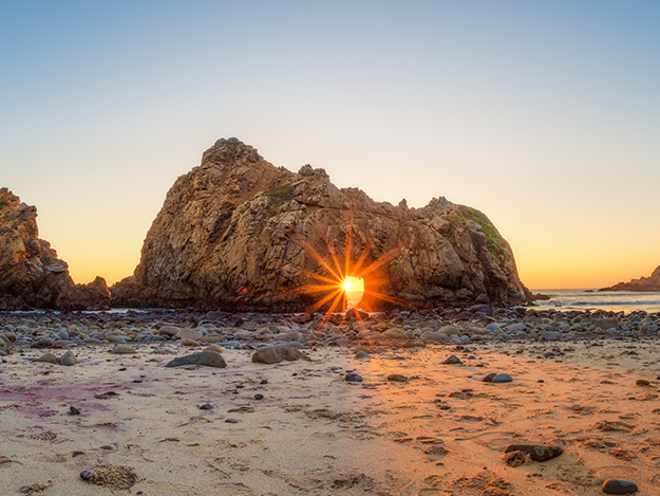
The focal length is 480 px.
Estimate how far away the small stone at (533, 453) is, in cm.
318.8
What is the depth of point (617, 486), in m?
2.631
